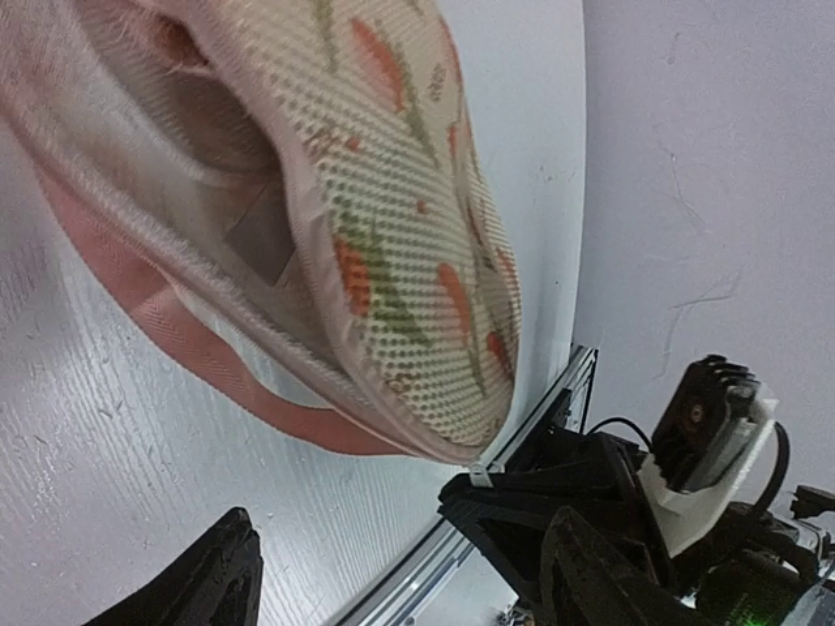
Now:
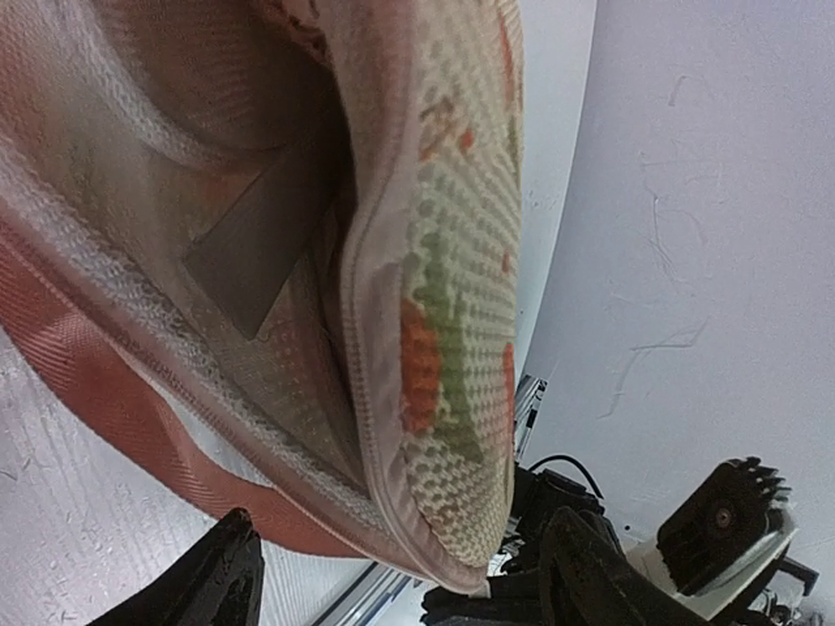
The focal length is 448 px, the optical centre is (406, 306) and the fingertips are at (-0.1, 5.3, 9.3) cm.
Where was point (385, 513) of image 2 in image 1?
[359, 383]
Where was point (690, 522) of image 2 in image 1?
[673, 423]
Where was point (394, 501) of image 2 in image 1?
[358, 366]
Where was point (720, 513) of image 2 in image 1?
[694, 409]
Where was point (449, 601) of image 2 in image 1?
[456, 489]
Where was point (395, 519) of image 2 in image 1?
[368, 387]
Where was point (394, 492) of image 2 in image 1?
[355, 358]
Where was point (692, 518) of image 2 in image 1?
[674, 419]
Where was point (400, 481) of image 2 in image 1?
[359, 351]
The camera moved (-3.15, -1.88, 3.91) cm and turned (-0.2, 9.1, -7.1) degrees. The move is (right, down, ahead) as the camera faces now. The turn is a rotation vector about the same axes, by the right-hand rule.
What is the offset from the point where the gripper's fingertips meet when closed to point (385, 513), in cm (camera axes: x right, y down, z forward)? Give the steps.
Match in image 1: (359, 383)
Lens distortion: too large to triangulate
Estimated depth ≈ 8.0 cm
Right of the camera ≈ -0.4 cm
Down from the camera ≈ 4.0 cm
From the fingertips = (right, down, depth) − fingertips = (-0.4, 4.0, 8.0) − (-0.1, 5.3, 9.3) = (-0.3, -1.3, -1.3) cm
Between the fingers? maybe
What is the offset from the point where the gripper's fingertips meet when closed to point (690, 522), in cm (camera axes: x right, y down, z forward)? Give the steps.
Match in image 1: (673, 423)
Lens distortion: too large to triangulate
Estimated depth ≈ 13.2 cm
Right of the camera ≈ 10.8 cm
Down from the camera ≈ 8.2 cm
From the fingertips = (right, down, depth) − fingertips = (10.8, 8.2, 13.2) − (-0.1, 5.3, 9.3) = (10.9, 2.9, 3.9) cm
Between the fingers? no
